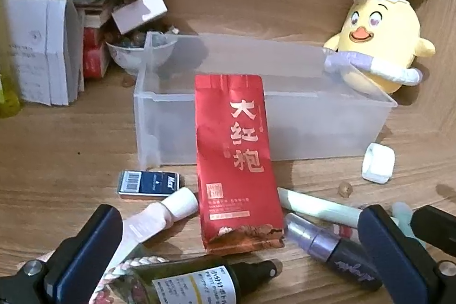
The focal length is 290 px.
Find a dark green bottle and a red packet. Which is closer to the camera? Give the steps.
Dark green bottle: at (189, 293), depth ≈ 11.7 cm
Red packet: at (238, 163), depth ≈ 20.3 cm
Comparison: 11.7 < 20.3
Closer: dark green bottle
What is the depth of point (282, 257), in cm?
19.2
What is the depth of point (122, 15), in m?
0.34
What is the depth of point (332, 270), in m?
0.18
